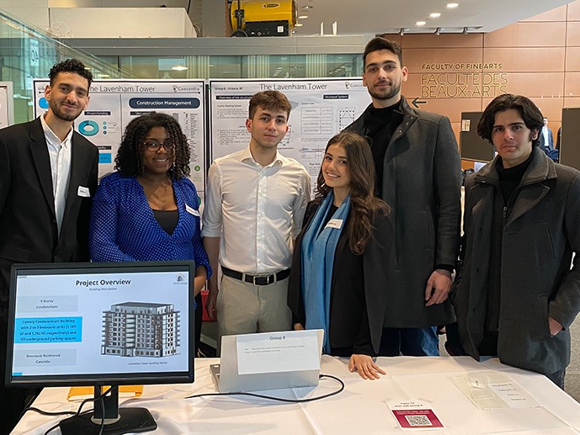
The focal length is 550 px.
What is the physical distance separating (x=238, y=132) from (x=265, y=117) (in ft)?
3.99

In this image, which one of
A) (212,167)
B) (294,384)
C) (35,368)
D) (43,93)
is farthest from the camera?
(43,93)

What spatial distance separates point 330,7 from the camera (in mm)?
8386

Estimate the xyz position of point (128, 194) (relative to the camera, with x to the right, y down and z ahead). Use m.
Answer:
(-0.68, -0.10, 2.31)

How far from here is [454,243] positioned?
2.28 meters

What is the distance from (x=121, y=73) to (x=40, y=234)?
2.00 metres

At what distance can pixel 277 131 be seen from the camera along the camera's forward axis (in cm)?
242

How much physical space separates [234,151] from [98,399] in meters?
2.30

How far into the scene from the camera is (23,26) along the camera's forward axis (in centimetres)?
373

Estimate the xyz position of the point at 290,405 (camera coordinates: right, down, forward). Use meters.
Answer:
(0.00, 0.56, 1.63)

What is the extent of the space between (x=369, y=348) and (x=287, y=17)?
11.3 ft

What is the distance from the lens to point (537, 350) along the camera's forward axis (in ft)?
6.35

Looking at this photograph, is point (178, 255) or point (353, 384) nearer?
point (353, 384)

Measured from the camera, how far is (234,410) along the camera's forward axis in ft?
5.28

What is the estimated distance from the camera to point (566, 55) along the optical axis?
1178 cm

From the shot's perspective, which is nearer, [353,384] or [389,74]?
[353,384]

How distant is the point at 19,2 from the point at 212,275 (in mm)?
4118

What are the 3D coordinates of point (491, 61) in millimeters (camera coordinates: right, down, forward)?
(4293, -3341, 11789)

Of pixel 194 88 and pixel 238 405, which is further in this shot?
pixel 194 88

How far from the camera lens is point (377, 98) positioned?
7.75 ft

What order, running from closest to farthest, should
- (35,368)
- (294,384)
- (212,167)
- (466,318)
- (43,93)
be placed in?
(35,368), (294,384), (466,318), (212,167), (43,93)

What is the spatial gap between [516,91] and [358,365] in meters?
11.5

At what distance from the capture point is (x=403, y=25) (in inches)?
413
